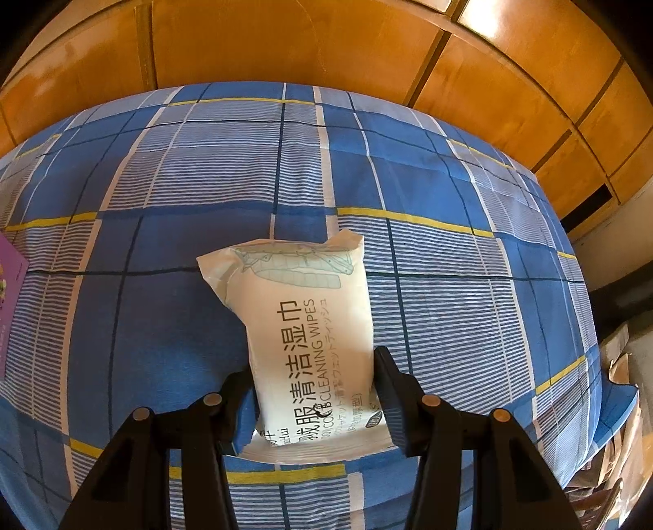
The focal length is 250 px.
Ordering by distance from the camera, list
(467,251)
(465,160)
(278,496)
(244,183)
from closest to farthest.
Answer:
1. (278,496)
2. (244,183)
3. (467,251)
4. (465,160)

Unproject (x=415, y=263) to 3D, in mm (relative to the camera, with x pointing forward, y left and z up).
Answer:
(158, -62, 14)

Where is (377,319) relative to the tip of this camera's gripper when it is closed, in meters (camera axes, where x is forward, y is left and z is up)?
(0.008, -0.030, 0.017)

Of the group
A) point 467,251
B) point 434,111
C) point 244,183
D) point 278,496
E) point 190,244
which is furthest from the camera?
point 434,111

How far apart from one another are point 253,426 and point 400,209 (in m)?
0.166

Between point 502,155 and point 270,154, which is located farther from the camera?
point 502,155

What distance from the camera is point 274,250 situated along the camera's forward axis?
0.097 m

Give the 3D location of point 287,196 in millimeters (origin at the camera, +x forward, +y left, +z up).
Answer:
(156, 22, 58)

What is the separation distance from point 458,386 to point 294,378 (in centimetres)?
10.9

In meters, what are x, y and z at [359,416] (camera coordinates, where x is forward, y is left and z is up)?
(0.091, -0.015, -0.053)

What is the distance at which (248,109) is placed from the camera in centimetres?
19.0

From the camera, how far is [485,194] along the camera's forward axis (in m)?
0.219

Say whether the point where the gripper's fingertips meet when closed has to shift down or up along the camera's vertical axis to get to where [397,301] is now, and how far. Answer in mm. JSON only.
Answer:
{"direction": "up", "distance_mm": 26}

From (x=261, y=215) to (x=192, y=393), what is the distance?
4.28 inches

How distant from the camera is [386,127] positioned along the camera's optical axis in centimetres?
22.1

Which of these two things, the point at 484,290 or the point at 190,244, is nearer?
the point at 190,244

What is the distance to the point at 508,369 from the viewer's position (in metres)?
0.142

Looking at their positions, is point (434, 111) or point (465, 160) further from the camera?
point (434, 111)

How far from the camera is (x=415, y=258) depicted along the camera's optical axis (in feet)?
0.523

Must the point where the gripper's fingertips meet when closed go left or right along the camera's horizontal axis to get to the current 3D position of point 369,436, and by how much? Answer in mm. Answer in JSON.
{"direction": "right", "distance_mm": 21}

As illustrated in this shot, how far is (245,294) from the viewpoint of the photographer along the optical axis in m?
0.091

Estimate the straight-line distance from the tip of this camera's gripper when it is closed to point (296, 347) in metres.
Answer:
0.043

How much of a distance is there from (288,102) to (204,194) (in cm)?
14.8

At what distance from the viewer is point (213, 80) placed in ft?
0.730

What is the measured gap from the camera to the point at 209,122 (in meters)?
0.173

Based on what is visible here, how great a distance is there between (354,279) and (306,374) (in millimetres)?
41

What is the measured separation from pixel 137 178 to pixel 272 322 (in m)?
0.157
